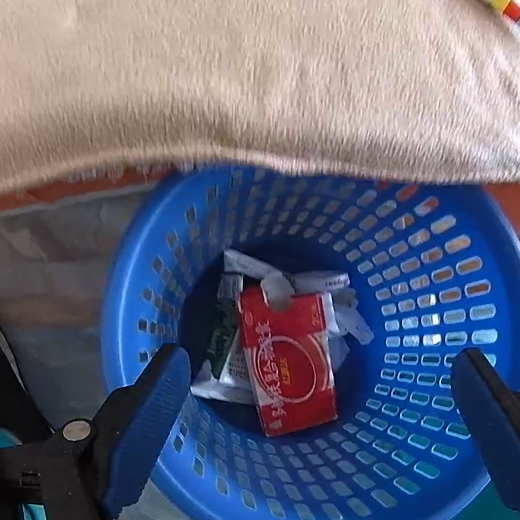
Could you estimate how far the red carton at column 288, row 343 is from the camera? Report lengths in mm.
It's 361 millimetres away.
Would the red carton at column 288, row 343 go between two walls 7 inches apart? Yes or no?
yes
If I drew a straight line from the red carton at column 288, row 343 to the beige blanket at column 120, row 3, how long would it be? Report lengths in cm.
The distance is about 30.6 centimetres.
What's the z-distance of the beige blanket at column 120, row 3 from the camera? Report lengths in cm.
Roughly 13.2 centimetres from the viewpoint.
